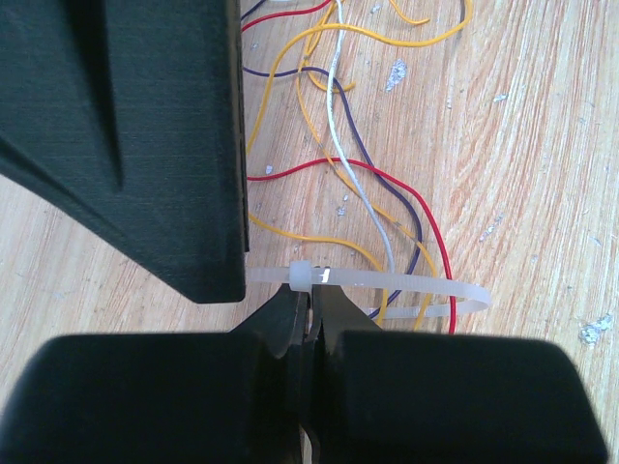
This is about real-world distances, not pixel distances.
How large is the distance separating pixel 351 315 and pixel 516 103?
129mm

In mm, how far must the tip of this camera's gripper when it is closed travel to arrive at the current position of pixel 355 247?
43

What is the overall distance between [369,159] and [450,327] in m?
0.09

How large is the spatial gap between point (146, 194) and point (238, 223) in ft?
0.06

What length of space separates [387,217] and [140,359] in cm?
14.8

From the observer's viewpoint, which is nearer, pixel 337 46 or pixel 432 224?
pixel 432 224

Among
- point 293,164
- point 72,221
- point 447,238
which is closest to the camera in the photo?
point 447,238

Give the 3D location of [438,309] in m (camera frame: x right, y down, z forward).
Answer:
(0.054, 0.032, 0.157)

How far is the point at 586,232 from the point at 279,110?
166 millimetres

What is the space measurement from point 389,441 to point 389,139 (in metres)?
0.17

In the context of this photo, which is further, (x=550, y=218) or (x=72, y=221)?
(x=72, y=221)

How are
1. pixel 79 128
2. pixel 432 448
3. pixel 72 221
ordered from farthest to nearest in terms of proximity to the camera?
pixel 72 221
pixel 79 128
pixel 432 448

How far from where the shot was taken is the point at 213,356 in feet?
0.11

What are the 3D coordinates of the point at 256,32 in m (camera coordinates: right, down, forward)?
(-0.035, -0.134, 0.251)

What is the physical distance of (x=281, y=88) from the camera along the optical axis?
0.23m

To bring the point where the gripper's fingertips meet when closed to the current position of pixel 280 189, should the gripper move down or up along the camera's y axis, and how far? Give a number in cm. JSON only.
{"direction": "up", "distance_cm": 4.2}

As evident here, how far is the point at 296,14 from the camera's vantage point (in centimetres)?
23.6

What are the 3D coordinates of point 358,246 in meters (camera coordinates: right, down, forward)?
(0.023, 0.006, 0.181)

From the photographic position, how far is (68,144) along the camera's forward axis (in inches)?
2.57

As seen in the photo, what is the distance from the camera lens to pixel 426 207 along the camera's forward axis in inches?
6.51

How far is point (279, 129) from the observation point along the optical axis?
22.2cm

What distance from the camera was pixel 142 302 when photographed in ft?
0.81

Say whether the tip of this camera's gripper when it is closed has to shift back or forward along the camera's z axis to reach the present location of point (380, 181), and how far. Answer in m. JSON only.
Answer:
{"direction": "forward", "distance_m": 0.034}

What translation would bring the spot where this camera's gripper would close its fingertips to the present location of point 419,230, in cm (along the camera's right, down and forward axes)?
(5.5, -1.9, 1.9)

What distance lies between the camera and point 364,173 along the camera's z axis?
7.43 inches

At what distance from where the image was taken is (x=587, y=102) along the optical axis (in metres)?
0.15
